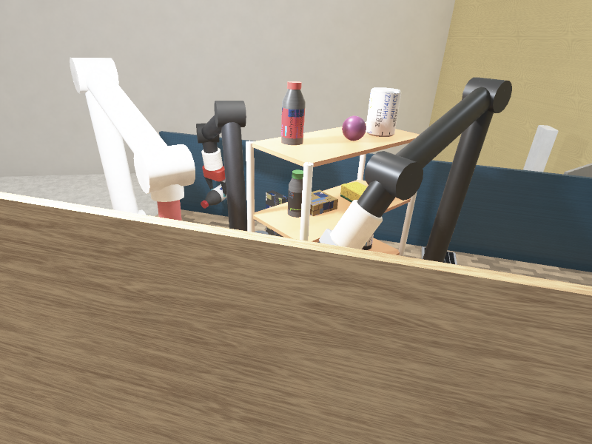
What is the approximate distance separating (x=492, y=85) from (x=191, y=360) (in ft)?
2.516

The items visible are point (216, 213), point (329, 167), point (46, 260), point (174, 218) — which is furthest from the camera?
point (216, 213)

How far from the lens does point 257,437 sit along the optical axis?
0.654 meters

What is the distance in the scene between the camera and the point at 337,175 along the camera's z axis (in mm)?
1492

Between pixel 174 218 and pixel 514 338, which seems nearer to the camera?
pixel 514 338

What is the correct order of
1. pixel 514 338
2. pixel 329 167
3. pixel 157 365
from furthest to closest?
pixel 329 167, pixel 157 365, pixel 514 338

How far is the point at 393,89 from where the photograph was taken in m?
0.875

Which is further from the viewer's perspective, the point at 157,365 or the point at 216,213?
the point at 216,213

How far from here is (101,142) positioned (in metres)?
1.113

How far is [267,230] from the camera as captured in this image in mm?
1534

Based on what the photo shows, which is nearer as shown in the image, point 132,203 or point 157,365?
point 157,365

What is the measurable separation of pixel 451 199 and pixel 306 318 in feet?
1.640

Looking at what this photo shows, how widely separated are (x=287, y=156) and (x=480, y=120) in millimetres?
411

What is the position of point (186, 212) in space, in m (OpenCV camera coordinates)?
(-0.520, -0.044, 1.694)

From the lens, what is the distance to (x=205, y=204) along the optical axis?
1.429 m

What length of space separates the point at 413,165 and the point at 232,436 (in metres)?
0.586

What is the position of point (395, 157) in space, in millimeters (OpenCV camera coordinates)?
(160, -104, 574)

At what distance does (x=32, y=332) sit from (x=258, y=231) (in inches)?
29.18

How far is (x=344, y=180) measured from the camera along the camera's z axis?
1493 mm

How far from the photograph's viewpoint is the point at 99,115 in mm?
1086

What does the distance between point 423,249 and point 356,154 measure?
0.832 m

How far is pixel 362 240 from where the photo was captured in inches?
23.94

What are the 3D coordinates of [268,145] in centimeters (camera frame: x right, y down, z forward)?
(-5.9, -16.7, 78.2)
